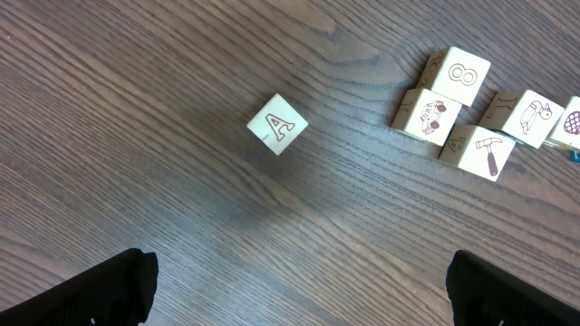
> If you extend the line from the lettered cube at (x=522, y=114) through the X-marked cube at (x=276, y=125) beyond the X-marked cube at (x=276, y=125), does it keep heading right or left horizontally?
left
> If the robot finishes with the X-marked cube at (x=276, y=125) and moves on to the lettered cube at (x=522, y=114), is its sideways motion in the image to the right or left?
right
